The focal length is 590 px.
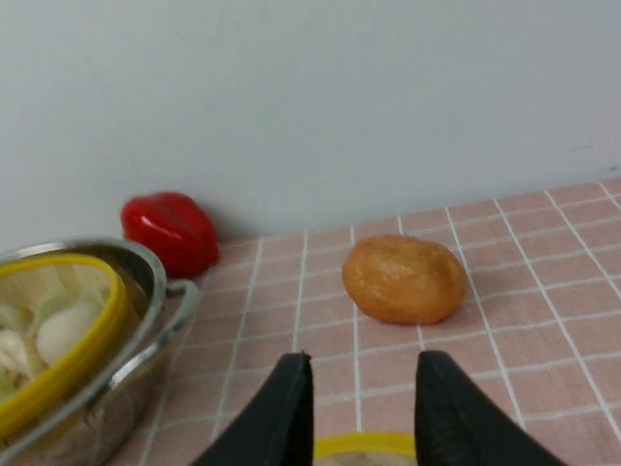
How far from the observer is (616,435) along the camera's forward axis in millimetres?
290

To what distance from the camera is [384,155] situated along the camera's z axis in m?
0.53

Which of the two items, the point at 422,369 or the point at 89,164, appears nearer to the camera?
the point at 422,369

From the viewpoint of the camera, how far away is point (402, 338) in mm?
402

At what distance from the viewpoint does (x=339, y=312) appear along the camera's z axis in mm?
450

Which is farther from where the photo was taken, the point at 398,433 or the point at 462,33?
the point at 462,33

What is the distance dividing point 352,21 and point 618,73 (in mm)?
221

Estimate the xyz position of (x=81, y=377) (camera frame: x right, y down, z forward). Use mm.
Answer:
(-127, 80, 332)

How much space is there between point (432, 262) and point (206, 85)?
10.36 inches

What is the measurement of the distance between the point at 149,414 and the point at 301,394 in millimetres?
344

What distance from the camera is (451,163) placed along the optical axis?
0.53 m

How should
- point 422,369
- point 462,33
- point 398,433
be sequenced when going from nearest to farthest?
point 422,369
point 398,433
point 462,33

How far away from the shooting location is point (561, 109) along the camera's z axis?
492 mm

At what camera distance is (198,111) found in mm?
531

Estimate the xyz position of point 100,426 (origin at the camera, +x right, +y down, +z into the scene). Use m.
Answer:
(-0.117, 0.108, 0.333)

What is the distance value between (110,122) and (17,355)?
0.792 feet

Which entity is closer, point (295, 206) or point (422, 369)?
point (422, 369)

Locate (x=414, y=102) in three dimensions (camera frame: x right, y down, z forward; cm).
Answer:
(9.0, -11.2, 50.4)

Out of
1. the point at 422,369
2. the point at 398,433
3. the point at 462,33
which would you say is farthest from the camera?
the point at 462,33

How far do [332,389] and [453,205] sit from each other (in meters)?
0.24

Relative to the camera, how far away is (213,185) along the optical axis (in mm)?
570

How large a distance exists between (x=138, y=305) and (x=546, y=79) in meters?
0.37

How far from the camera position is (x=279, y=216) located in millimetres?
580
